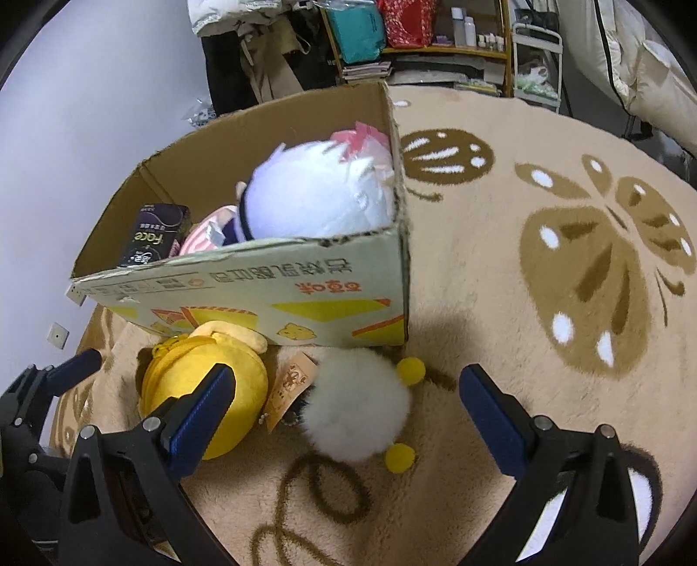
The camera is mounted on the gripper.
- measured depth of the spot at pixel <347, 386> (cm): 12.4
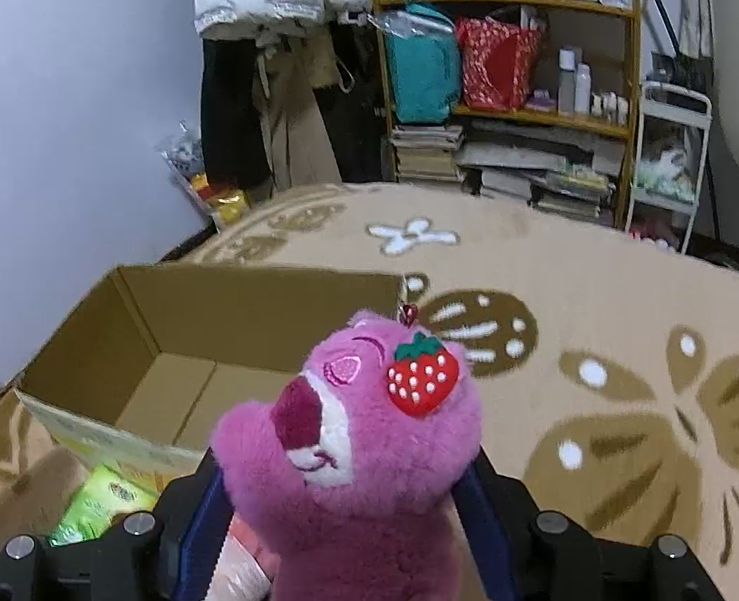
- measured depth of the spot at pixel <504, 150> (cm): 112.8
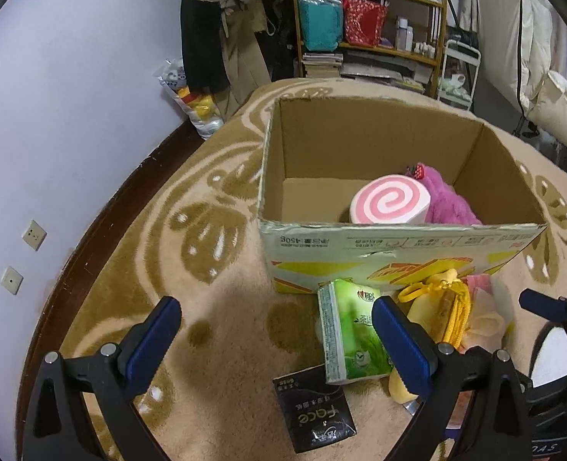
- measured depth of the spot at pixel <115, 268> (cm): 24.0
